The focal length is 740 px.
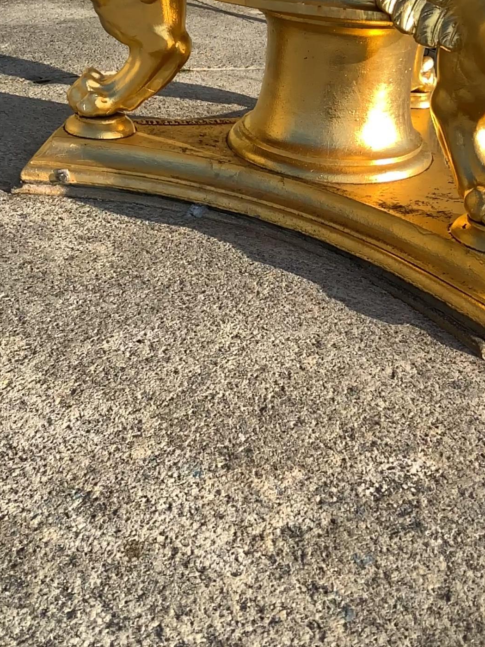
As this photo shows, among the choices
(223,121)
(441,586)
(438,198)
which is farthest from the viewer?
(223,121)

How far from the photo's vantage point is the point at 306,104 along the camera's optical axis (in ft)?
3.32

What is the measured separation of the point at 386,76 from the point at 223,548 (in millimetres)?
701

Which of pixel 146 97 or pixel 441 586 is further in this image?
pixel 146 97

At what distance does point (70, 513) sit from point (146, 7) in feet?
2.39

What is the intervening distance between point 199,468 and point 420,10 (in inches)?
21.2

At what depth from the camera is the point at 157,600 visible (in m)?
0.52

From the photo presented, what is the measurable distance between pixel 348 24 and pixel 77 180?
1.48 feet

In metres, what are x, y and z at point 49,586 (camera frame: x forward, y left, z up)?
(0.53, 0.13, -0.18)

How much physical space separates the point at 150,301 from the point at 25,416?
22 cm

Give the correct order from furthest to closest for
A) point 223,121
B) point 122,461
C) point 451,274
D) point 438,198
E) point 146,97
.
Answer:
point 223,121 → point 146,97 → point 438,198 → point 451,274 → point 122,461

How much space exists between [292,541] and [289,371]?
213mm

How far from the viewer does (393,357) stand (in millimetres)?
785

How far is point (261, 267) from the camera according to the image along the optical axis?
928 mm

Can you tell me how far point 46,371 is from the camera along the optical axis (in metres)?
0.73

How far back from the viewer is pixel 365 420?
0.70 metres

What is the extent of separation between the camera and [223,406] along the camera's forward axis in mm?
703

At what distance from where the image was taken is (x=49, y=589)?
529 millimetres

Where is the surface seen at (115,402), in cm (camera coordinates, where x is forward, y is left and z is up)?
(70, 12, -7)

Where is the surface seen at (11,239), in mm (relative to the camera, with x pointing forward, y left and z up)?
(968, 302, 110)

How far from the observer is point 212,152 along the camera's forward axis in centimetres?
107

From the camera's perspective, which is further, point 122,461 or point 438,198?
point 438,198
